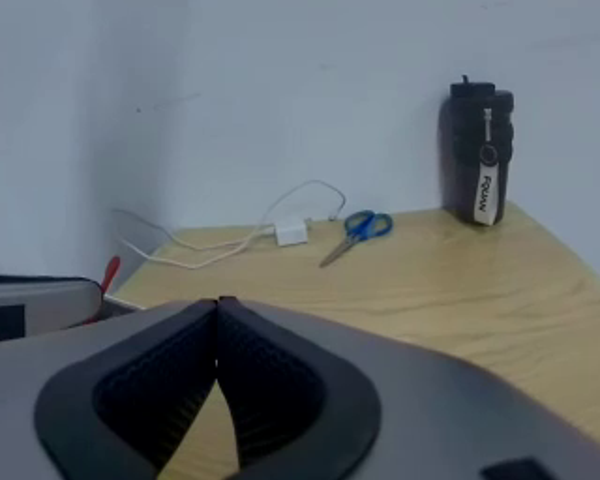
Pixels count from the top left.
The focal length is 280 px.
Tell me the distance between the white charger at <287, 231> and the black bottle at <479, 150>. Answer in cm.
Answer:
~27.9 cm
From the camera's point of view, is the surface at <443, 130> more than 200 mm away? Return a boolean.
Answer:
true
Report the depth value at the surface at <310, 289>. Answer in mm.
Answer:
~352 mm
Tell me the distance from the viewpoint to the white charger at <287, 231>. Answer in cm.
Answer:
~42.3 cm
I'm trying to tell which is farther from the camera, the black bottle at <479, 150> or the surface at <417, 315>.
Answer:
the black bottle at <479, 150>
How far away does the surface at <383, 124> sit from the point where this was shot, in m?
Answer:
~0.408 m
